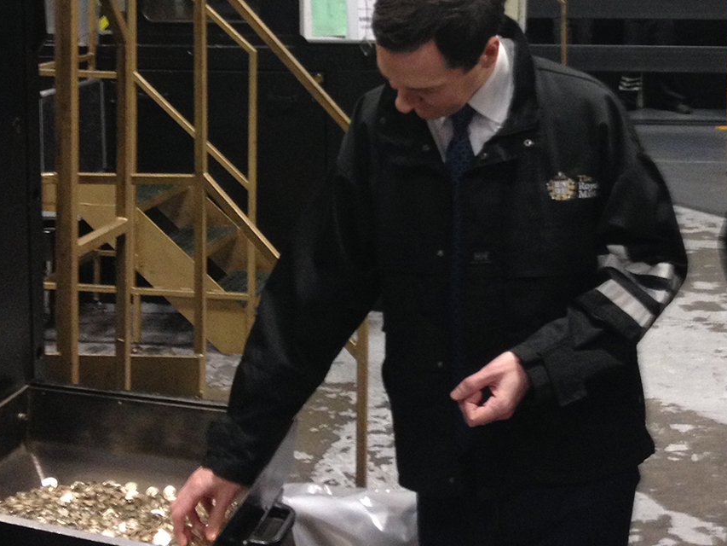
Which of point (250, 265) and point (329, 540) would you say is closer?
point (329, 540)

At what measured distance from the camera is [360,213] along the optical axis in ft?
6.15

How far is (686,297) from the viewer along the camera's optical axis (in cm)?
642

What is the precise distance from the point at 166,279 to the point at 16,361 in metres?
2.72

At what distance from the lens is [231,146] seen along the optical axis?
20.1 ft

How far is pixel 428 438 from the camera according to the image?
1900mm

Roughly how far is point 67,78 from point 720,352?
3.84m

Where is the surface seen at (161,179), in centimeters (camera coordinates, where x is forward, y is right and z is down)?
(395, -77, -35)

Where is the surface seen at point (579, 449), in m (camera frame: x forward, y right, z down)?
(1.83, 0.38, 0.31)

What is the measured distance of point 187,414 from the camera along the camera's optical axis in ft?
7.98

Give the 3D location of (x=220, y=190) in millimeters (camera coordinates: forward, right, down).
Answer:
(3963, -546, -313)

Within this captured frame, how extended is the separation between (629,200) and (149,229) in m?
3.95

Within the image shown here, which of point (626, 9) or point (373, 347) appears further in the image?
point (626, 9)

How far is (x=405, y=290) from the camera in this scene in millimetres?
1856

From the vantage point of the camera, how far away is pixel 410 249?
6.02 ft

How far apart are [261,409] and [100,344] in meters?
4.05

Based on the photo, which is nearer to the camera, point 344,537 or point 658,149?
point 344,537

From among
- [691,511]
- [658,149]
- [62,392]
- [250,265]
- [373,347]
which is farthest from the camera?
[658,149]

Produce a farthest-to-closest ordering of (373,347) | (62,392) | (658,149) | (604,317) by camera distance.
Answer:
(658,149) > (373,347) > (62,392) > (604,317)

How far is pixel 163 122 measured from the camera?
6.18 m

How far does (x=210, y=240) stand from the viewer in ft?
18.6

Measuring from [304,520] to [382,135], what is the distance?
1341 mm

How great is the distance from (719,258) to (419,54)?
6054 mm
